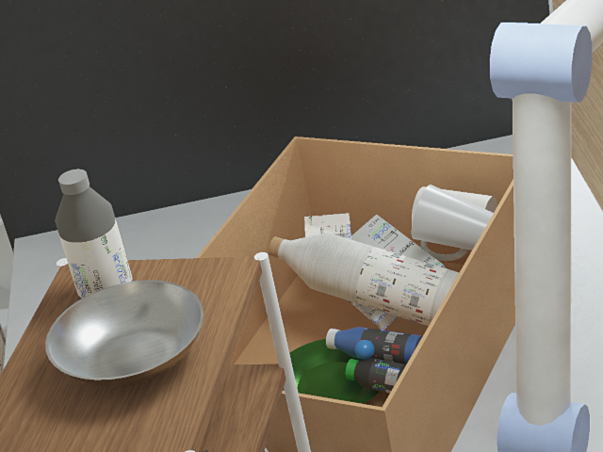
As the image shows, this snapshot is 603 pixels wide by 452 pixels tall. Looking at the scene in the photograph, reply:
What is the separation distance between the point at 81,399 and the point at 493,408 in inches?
31.20

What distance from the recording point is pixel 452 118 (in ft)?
8.67

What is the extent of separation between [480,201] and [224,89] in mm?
605

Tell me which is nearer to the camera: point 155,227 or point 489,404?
point 489,404

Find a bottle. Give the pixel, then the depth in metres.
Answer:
(380, 340), 2.111 metres

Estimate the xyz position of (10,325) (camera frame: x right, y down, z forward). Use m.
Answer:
(-0.492, 0.168, 2.428)

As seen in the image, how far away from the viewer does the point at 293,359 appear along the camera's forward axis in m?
2.19

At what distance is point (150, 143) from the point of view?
8.504ft

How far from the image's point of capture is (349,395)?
2.11 metres

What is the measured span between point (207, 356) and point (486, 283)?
0.69m

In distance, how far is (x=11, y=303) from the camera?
2482mm

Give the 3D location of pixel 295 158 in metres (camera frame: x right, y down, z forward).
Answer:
(-0.010, -0.110, 2.349)

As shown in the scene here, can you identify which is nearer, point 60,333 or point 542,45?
point 60,333

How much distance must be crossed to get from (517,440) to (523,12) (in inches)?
40.10

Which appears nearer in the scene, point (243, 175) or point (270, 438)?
point (270, 438)

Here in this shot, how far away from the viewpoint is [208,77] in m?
2.54

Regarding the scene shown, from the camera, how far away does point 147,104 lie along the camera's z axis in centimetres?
255.0

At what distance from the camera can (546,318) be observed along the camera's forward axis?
5.595ft
